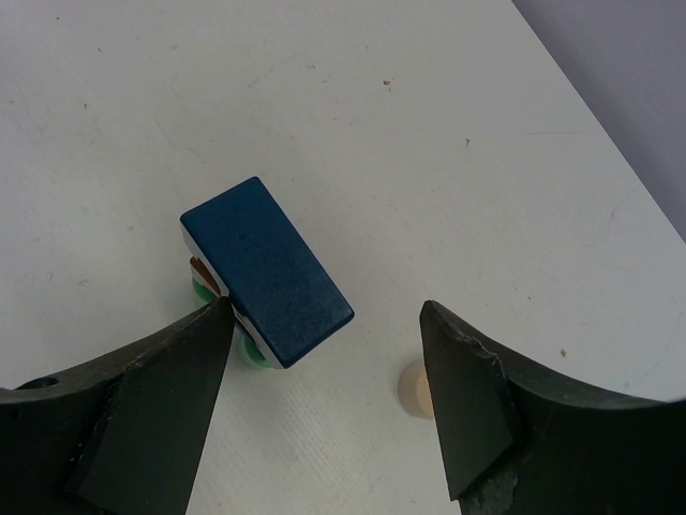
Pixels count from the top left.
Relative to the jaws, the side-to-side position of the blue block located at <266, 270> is 1.8 centimeters left.
